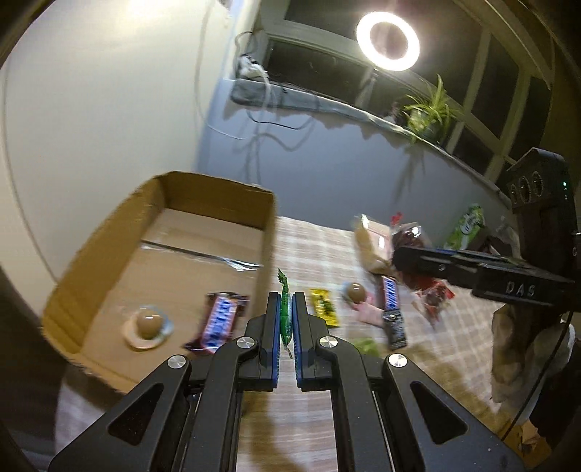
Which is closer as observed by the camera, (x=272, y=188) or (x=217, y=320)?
(x=217, y=320)

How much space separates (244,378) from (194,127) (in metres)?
0.540

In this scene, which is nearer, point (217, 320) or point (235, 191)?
point (217, 320)

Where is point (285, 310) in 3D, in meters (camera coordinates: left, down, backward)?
(0.001, 0.036, -0.112)

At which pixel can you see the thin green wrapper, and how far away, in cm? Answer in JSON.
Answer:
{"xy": [285, 309], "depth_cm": 11.3}

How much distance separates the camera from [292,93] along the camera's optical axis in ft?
1.793

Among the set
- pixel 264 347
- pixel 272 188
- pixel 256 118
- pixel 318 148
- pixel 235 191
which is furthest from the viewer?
pixel 272 188

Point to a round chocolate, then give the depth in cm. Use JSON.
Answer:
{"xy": [147, 324], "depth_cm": 15.3}

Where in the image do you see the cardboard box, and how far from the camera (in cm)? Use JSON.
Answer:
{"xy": [217, 203], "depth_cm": 29.9}

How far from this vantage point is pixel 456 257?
0.366 feet

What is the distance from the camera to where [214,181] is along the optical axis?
28.1 cm

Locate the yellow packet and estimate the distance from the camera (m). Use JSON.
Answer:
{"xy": [322, 307], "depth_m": 0.234}

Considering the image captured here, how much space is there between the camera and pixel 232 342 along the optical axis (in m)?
0.080

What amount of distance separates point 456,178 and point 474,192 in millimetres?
172

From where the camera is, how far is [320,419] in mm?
143

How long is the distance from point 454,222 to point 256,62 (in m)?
1.107

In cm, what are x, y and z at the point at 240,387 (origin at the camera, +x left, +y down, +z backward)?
(1.7, 5.4, -6.8)

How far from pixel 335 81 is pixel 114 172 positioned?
55.33 inches

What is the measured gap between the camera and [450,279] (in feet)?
0.362

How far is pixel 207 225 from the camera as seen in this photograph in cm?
29.2

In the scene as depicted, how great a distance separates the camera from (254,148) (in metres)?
0.658
